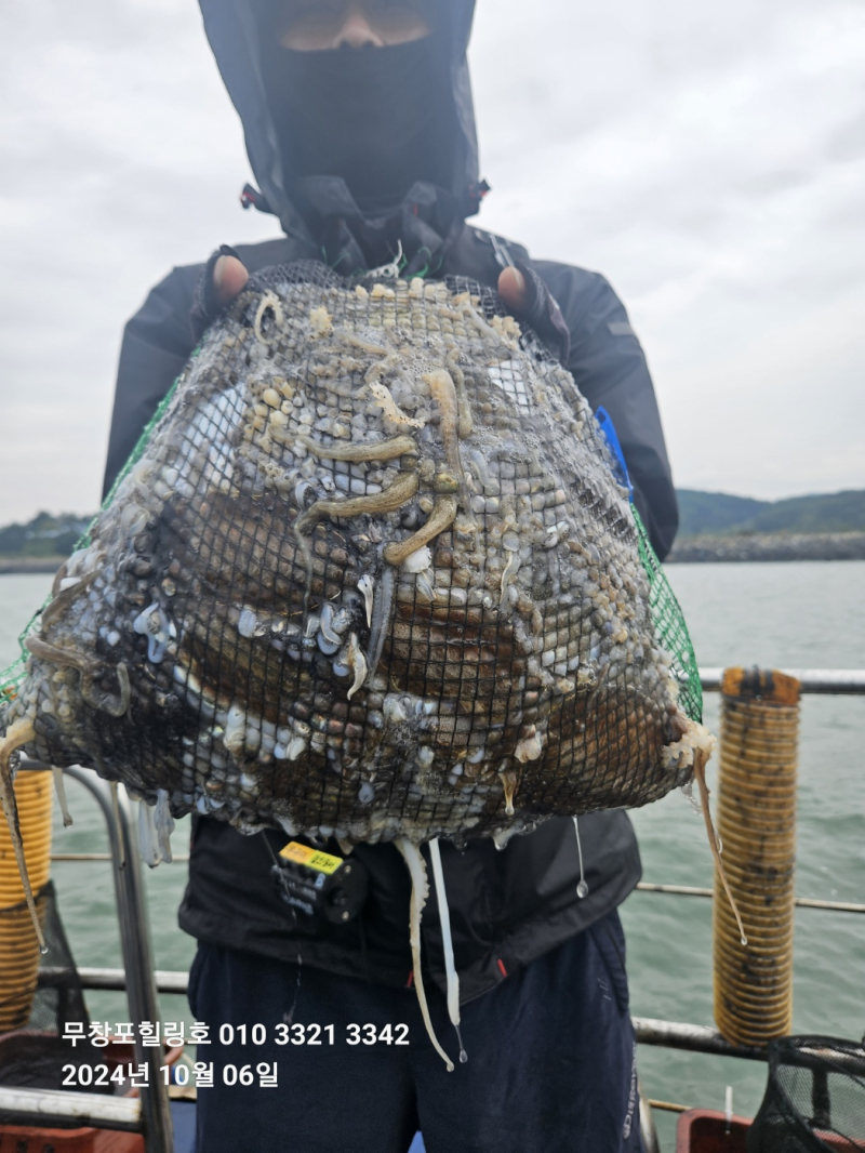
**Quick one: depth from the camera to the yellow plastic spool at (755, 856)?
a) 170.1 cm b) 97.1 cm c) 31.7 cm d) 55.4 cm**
b) 97.1 cm

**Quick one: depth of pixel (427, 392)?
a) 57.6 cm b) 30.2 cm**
a) 57.6 cm

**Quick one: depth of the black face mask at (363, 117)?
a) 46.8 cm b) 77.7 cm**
b) 77.7 cm

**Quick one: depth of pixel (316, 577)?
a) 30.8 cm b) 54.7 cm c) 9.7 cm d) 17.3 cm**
b) 54.7 cm

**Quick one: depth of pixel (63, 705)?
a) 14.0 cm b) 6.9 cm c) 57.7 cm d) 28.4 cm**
c) 57.7 cm

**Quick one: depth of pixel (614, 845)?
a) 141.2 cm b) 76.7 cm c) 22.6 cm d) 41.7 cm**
b) 76.7 cm

